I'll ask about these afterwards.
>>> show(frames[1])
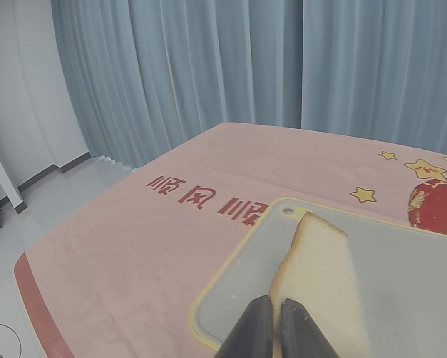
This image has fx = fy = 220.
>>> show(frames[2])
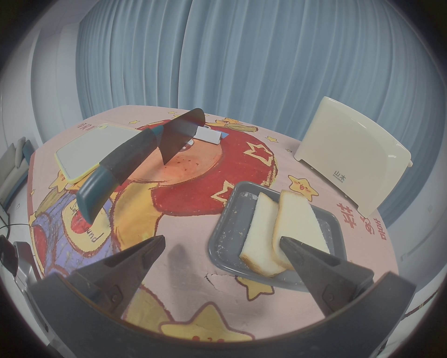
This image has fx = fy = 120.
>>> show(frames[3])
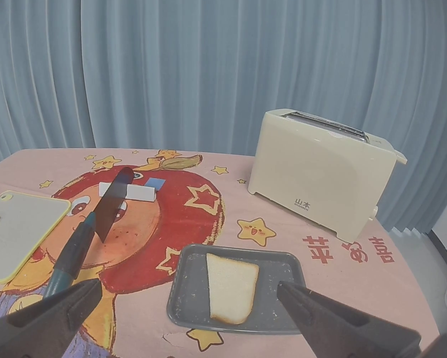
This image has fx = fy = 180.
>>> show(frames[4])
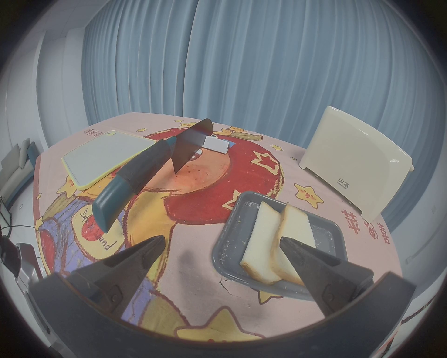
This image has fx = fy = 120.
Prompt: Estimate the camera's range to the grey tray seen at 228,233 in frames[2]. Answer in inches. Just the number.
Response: 4.3

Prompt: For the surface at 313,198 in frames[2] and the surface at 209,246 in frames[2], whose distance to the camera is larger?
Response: surface at 313,198 in frames[2]

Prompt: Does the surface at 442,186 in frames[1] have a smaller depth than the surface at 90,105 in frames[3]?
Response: Yes

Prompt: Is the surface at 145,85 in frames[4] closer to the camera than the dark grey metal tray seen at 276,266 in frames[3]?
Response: No

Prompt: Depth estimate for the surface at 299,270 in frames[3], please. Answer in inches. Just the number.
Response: 8.6

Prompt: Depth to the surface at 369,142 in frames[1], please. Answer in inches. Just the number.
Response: 15.7

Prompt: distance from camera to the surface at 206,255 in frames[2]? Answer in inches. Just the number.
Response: 3.8

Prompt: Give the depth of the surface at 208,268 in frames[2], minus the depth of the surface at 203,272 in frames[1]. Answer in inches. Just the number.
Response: -4.9

